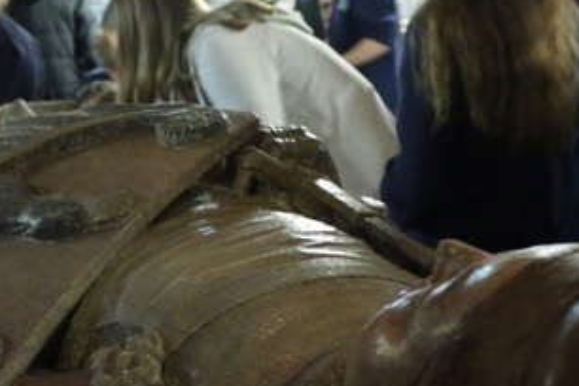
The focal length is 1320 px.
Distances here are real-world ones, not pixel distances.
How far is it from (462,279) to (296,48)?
214 cm

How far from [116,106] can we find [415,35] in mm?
563

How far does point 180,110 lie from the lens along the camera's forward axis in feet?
7.30

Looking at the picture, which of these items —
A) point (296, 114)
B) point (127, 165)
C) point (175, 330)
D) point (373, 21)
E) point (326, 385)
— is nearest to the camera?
point (326, 385)

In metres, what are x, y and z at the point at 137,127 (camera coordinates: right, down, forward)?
(-0.26, -0.11, 2.23)

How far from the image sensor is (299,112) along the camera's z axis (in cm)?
331

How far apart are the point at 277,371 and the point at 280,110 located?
179cm

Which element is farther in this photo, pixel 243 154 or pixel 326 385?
pixel 243 154

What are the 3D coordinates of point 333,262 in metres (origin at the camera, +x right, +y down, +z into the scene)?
(0.06, 0.09, 1.74)

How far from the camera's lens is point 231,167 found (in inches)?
86.4

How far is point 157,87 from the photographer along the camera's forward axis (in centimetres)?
336

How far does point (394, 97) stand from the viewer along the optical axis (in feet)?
15.8

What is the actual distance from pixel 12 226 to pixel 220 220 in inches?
13.1

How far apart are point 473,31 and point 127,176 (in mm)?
699

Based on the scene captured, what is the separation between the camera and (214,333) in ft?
5.28

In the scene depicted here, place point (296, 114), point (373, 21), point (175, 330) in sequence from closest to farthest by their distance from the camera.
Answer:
point (175, 330)
point (296, 114)
point (373, 21)

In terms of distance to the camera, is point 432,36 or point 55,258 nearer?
point 55,258

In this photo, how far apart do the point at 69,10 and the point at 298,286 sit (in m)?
5.72

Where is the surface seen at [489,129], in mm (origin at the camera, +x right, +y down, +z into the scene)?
(359, -114, 2423)

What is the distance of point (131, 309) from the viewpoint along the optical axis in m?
1.75

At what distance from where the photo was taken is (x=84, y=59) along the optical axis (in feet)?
24.3

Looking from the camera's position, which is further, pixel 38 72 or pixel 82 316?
pixel 38 72

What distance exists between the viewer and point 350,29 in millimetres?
5154
